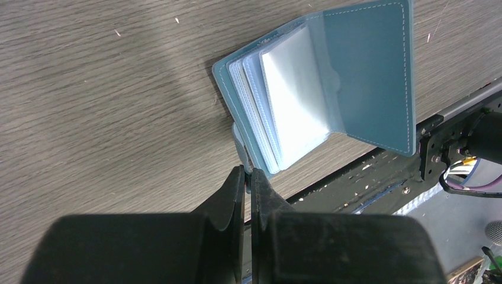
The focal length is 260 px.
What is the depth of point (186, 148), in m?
0.186
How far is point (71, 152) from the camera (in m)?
0.154
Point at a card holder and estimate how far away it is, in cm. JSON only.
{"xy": [316, 82], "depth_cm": 19.3}
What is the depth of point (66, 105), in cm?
14.5
